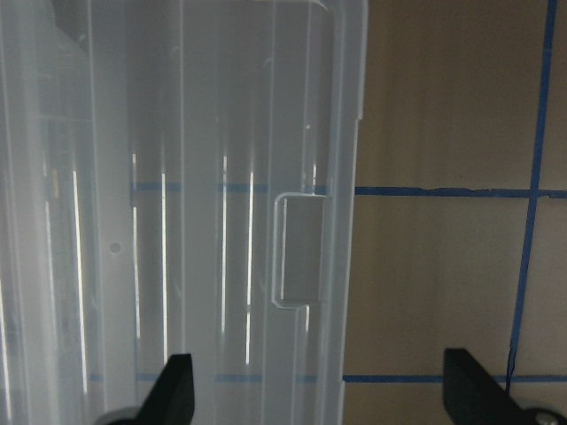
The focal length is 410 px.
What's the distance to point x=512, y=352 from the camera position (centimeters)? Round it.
The camera is 52 cm from point x=512, y=352.

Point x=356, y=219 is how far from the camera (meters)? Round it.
Close to 0.49 m.

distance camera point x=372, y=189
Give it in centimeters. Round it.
Close to 48 cm.

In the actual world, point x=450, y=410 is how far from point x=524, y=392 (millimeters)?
494 mm

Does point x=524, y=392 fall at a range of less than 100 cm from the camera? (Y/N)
Y.

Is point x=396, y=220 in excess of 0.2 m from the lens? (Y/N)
Y.

